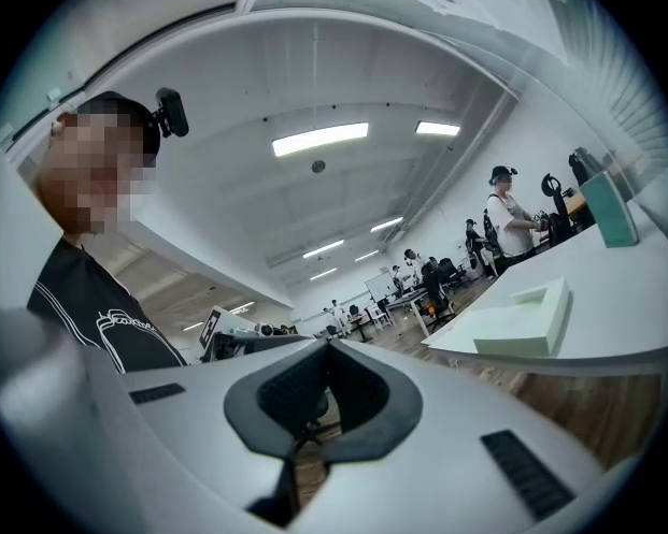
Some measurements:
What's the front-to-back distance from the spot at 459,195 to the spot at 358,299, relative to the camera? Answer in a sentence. Relative to the spot at 459,195, the spot at 358,299 is further back by 2.2 m.
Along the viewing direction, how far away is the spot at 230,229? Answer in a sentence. In this image, the depth of the spot at 230,229 is roughly 2.9 m.
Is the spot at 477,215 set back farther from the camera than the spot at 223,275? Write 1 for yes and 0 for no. 1
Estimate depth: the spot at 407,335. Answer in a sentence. The camera sees the spot at 407,335 at a depth of 3.4 m.
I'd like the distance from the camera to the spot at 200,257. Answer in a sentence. The distance between the lens and the spot at 200,257 is 1.6 m.
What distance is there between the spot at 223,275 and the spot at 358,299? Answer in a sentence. The 3D distance between the spot at 223,275 and the spot at 358,299 comes to 4.9 m.
